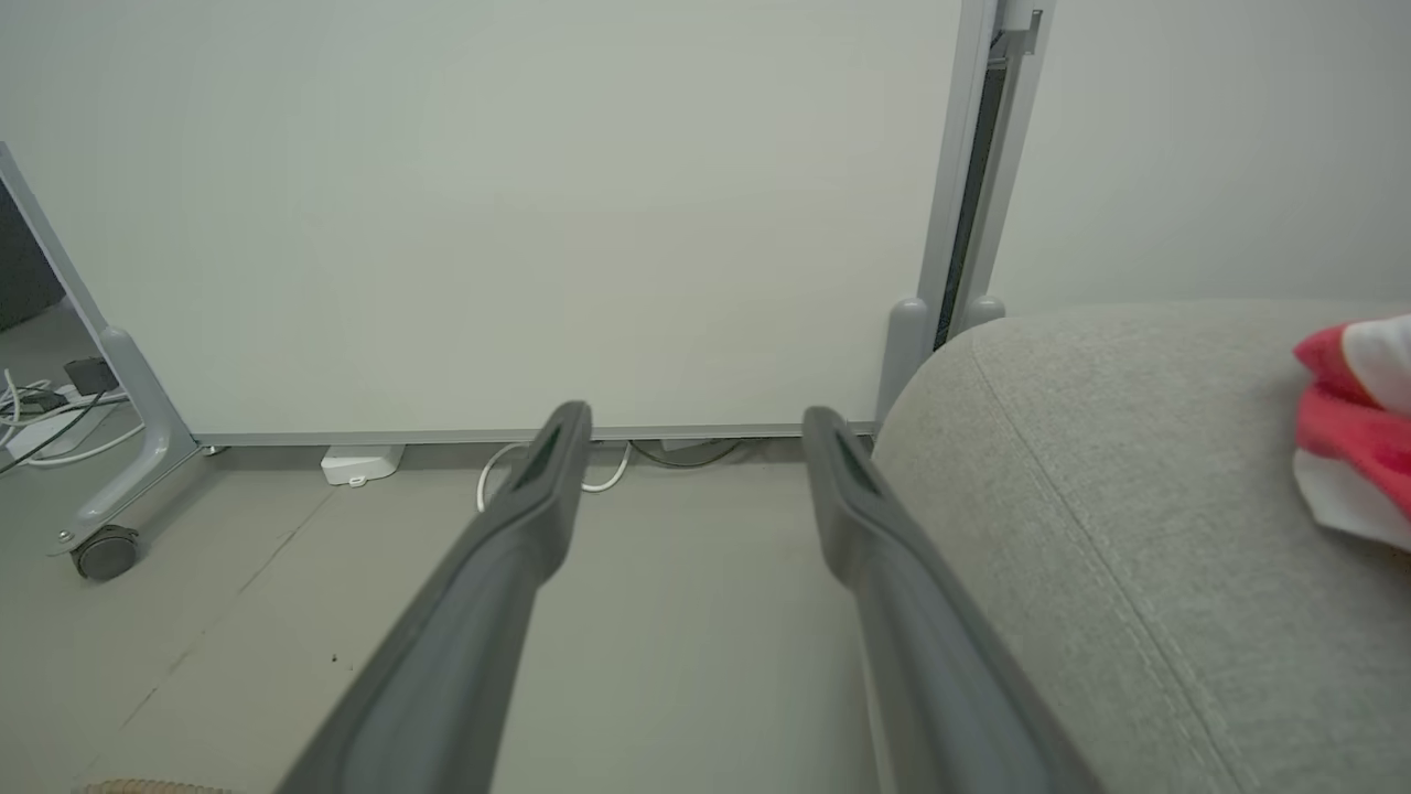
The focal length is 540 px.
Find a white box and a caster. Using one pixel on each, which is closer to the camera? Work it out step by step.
White box: at (357, 464), depth ~ 74.3 cm
Caster: at (105, 551), depth ~ 60.7 cm
Compare the depths: 60.7 < 74.3
Answer: caster
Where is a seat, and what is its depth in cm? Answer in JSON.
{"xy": [1102, 464], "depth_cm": 19.9}
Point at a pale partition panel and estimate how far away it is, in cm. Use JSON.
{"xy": [497, 221], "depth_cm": 55.5}
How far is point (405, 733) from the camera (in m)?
0.052
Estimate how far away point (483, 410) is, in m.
0.688
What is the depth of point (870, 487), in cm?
8.5
